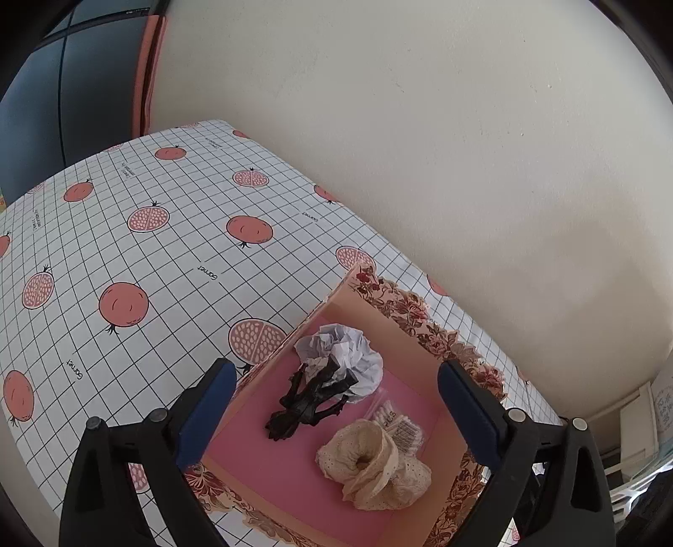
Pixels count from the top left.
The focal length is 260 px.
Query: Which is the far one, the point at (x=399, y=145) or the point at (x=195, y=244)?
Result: The point at (x=399, y=145), I'd say.
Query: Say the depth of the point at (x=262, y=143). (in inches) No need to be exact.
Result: The camera is 24 inches from the point at (x=262, y=143).
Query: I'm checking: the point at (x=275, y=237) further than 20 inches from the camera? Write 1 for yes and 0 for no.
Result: 0
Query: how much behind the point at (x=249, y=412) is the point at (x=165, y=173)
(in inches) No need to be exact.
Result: My estimate is 5 inches.
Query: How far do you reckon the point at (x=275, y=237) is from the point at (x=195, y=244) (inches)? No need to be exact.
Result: Close to 5 inches.
